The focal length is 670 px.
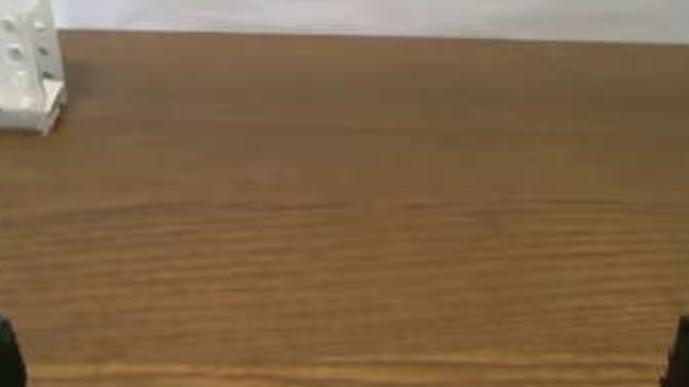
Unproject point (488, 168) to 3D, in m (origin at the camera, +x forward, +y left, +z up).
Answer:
(0.455, -0.098, 0.018)

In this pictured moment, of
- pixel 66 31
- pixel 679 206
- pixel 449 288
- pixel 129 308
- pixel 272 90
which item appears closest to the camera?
pixel 129 308

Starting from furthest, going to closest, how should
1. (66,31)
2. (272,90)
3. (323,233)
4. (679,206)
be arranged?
1. (66,31)
2. (272,90)
3. (679,206)
4. (323,233)

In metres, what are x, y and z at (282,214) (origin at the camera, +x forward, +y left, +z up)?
(0.401, 0.037, -0.012)

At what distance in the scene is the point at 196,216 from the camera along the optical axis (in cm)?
39.4

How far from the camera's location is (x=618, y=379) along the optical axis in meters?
0.316

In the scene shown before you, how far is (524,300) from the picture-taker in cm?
35.4

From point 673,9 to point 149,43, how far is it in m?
0.496

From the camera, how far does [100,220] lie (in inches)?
15.14

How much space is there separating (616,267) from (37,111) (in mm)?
378

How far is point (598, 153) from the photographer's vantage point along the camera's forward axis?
478 mm

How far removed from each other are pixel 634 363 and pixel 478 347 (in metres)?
0.076

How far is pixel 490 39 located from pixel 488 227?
11.43 inches

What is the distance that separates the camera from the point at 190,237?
0.379m

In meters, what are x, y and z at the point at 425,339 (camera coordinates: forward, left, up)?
(0.329, -0.039, -0.070)

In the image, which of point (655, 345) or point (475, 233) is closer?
point (655, 345)

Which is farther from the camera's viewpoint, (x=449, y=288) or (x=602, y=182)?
(x=602, y=182)

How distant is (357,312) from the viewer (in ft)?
1.115

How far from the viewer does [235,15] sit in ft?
1.972

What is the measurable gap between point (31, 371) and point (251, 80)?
453 millimetres

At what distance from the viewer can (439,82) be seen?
0.553 metres

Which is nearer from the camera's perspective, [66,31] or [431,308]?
[431,308]

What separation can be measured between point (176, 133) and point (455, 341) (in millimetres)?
246
